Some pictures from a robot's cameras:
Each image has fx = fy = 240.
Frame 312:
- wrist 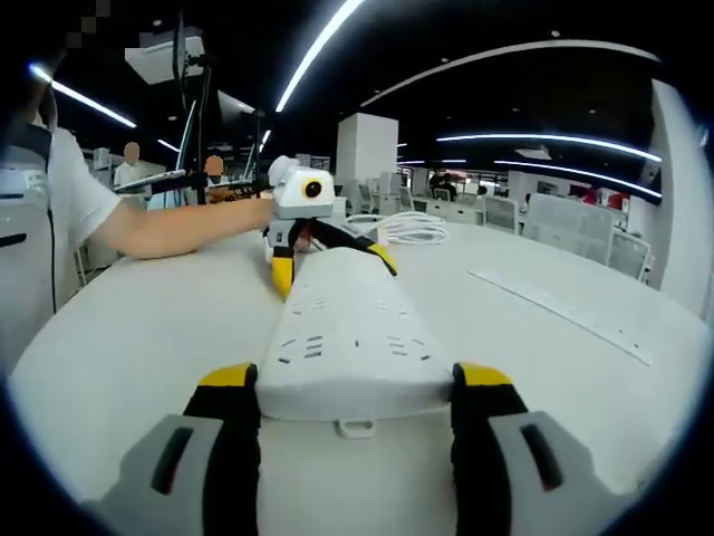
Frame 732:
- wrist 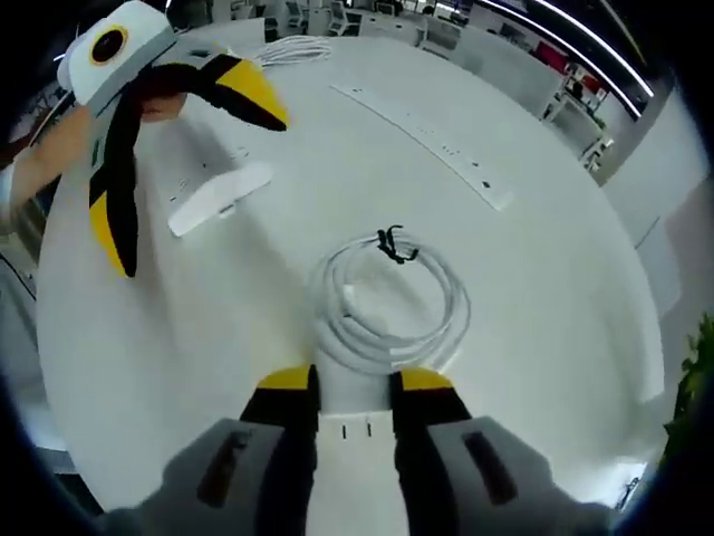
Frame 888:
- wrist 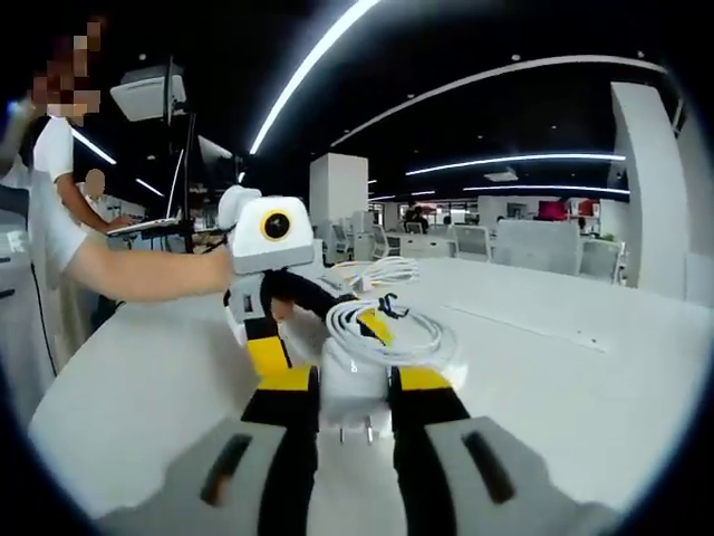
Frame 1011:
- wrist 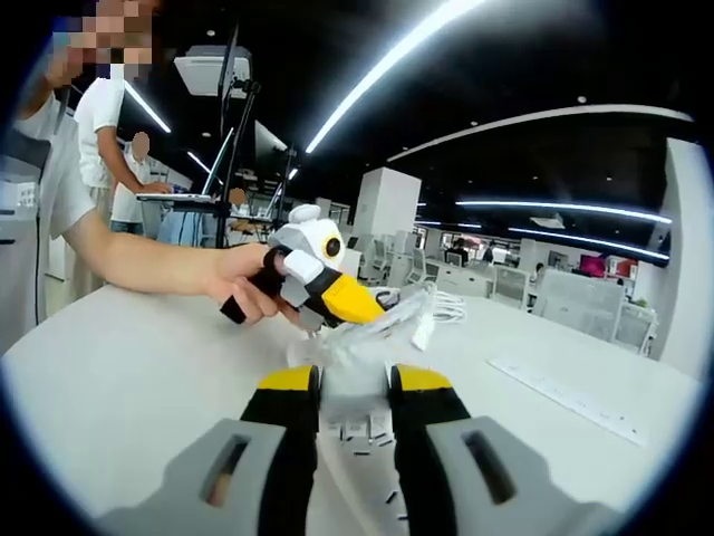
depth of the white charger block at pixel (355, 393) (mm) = 99
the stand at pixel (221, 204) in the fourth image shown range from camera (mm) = 811
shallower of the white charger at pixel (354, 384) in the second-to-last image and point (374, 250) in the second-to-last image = white charger at pixel (354, 384) in the second-to-last image
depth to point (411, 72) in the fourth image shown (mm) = 1864
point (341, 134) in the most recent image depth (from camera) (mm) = 3852
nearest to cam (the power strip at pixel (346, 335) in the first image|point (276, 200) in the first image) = power strip at pixel (346, 335) in the first image
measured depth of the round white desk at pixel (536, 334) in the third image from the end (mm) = 161
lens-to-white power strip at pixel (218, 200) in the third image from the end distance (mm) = 161
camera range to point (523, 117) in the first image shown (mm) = 2666
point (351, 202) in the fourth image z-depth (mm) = 5894
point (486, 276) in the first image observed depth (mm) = 305
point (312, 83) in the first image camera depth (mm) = 3065
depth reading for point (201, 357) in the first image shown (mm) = 124
